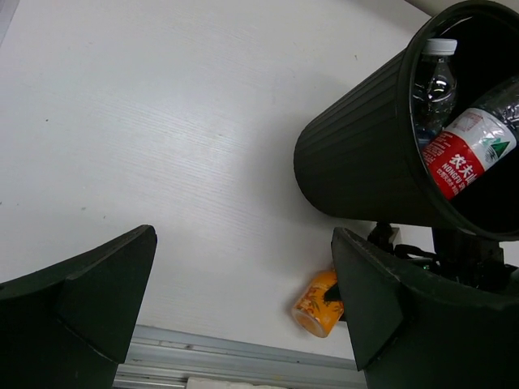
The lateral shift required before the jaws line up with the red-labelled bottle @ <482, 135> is 9.2 inches to the right.
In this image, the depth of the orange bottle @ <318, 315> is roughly 18.0 inches.
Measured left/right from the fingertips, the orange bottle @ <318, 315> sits 3.9 inches to the right.
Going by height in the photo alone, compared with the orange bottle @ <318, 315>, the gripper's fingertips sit higher.
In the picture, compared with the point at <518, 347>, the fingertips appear higher.
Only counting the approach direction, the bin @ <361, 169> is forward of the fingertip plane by 6.8 inches.
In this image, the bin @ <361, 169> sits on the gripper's right.
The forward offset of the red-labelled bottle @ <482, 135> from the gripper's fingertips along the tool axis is 6.6 inches.
